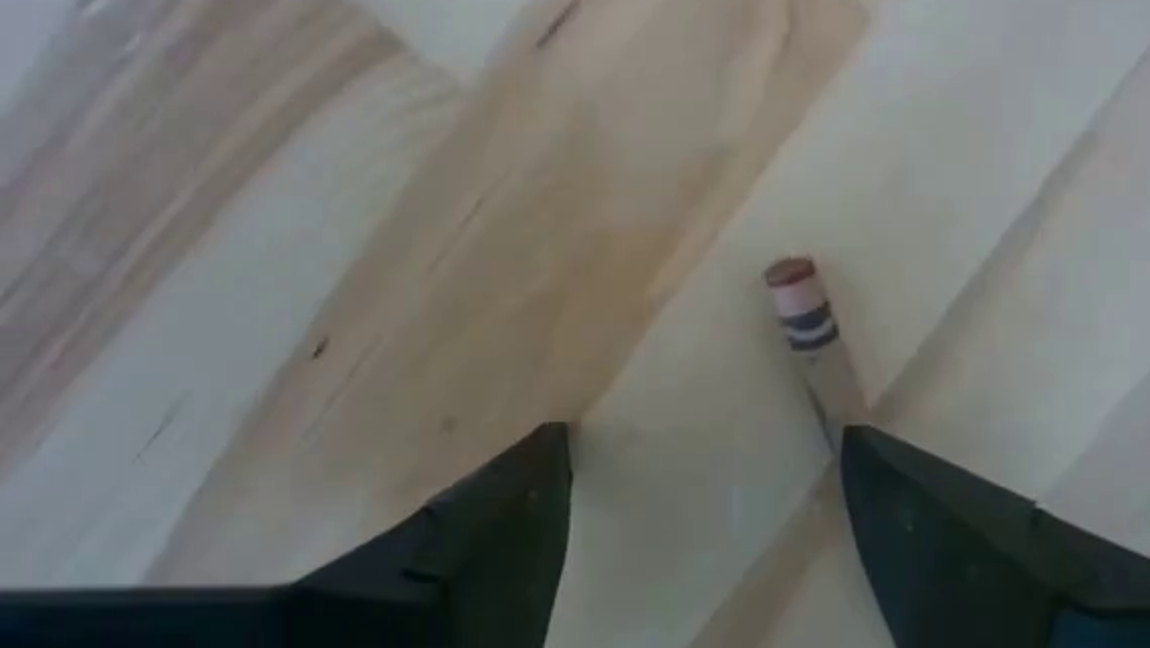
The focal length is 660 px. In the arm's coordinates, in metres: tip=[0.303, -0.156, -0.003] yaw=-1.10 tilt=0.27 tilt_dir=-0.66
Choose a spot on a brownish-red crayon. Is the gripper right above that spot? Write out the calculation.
Brownish-red crayon: pixel (803, 324)
Spot straight below the gripper: (699, 437)
Error right in the image ≈ 0.016 m
Error up in the image ≈ 0.021 m
Image right, in the arm's axes = (cos(yaw), sin(yaw)) = (cos(-1.10), sin(-1.10)) = (0.454, -0.891)
Image up, in the arm's axes = (-sin(yaw), cos(yaw)) = (0.891, 0.454)
Move = error right * image right + error up * image up = 0.016 * (0.454, -0.891) + 0.021 * (0.891, 0.454) = (0.026, -0.005) m
Target = tip + move = (0.303, -0.156) + (0.026, -0.005) = (0.329, -0.161) m
Distance to move = sqrt(0.026^2 + (-0.005)^2) = 0.026 m
Lined up (within 0.02 m)? 0.026 >= 0.02, so no
